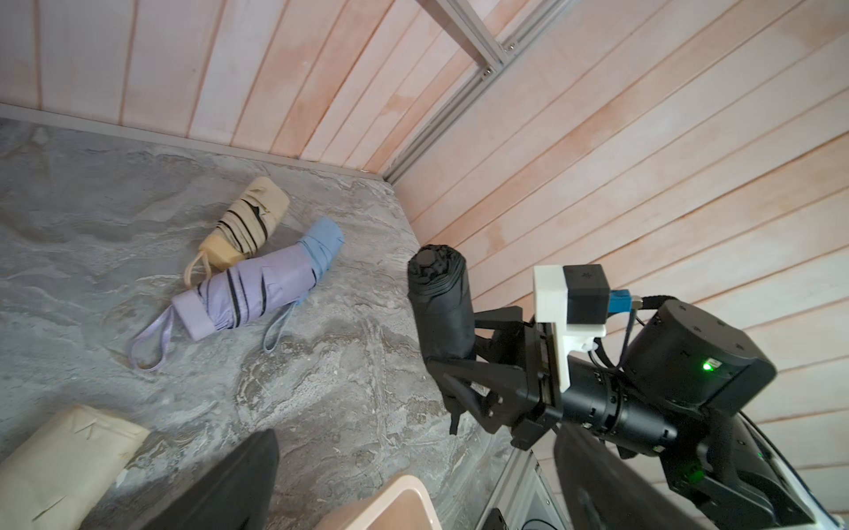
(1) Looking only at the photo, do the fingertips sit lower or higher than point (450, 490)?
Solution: higher
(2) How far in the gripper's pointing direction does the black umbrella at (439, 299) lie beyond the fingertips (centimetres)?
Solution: about 13.0 cm
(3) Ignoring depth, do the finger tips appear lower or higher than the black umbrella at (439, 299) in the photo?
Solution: lower
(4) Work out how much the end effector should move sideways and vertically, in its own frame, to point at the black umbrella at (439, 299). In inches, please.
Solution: right: 0.7 in, down: 1.3 in
